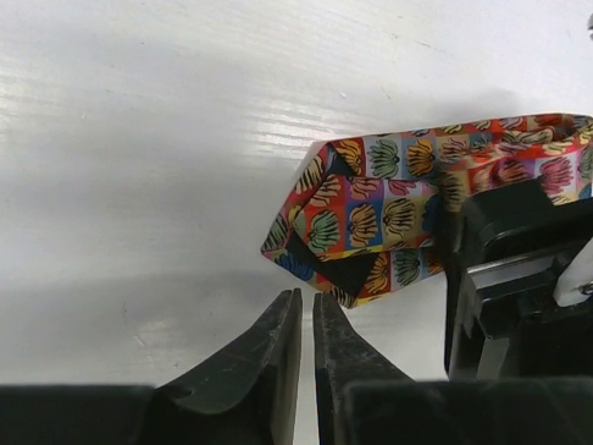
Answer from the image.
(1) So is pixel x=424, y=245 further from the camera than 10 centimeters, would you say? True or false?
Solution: True
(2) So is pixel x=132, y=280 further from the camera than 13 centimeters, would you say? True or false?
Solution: True
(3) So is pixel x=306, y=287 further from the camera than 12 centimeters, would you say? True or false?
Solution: True
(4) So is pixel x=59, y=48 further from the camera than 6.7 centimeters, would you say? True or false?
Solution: True
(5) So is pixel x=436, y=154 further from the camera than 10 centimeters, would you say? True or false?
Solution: True
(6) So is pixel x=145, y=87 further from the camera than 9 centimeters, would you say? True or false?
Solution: True
